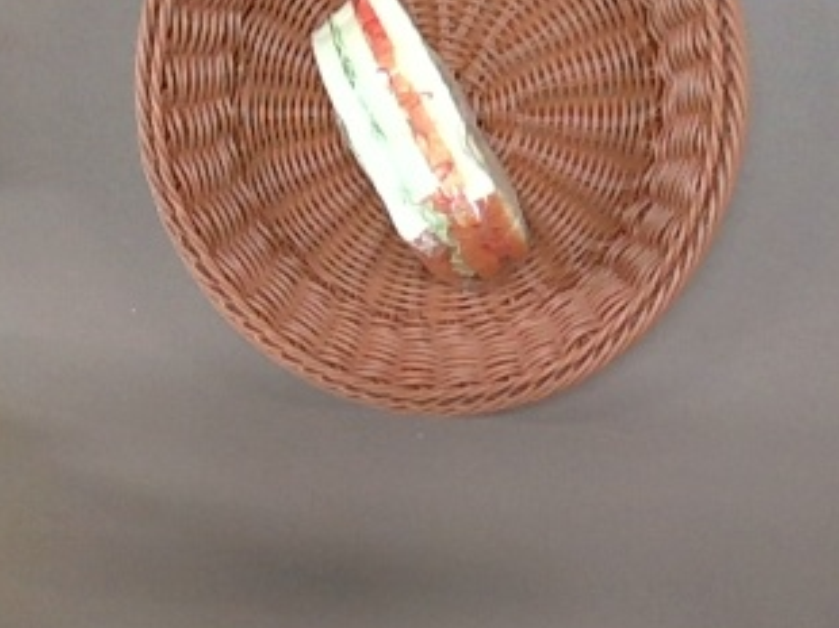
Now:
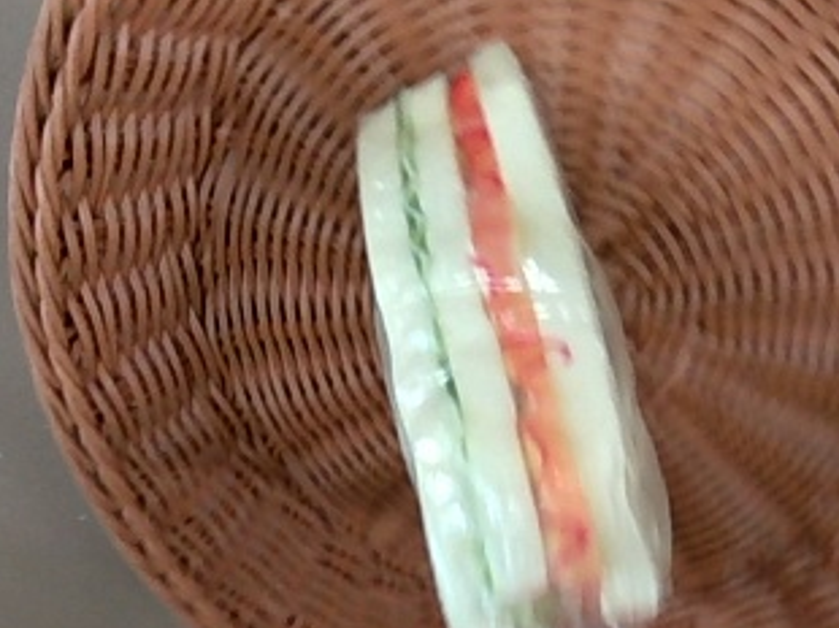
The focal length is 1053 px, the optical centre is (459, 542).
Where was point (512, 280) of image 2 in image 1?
[399, 71]
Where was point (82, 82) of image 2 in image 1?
[167, 38]
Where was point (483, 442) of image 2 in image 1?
[396, 145]
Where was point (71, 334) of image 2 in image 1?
[177, 183]
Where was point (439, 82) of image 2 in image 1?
[348, 2]
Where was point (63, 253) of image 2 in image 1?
[168, 136]
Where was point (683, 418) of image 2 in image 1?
[528, 172]
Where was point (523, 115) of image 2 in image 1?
[391, 1]
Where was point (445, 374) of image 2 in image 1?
[374, 123]
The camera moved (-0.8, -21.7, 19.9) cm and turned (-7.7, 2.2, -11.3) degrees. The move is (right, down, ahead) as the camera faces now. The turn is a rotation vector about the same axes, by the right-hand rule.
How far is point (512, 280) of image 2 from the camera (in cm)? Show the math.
Same point in image 1: (399, 71)
Lens distortion: small
Without the rotation = (399, 71) rotated by (7.7, -2.2, 11.3) degrees = (468, -118)
Disparity in y = -118 - 280 = -398 px
Pixels from centre = -118 - 542 = -660 px
Depth = (focal length × move down - pixels from centre × move ahead) / disparity = (1053 × (-21.7) - (-660) × 19.9) / (-398) = (-22850.1 - (-13134)) / (-398) = -9716.1 / (-398) = 24.4 cm
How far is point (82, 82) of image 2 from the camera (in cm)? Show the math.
Same point in image 1: (167, 38)
Lens distortion: small
Without the rotation = (167, 38) rotated by (7.7, -2.2, 11.3) degrees = (226, -213)
Disparity in y = -213 - 82 = -295 px
Pixels from centre = -213 - 542 = -755 px
Depth = (focal length × move down - pixels from centre × move ahead) / disparity = (1053 × (-21.7) - (-755) × 19.9) / (-295) = (-22850.1 - (-15024.5)) / (-295) = -7825.6 / (-295) = 26.5 cm
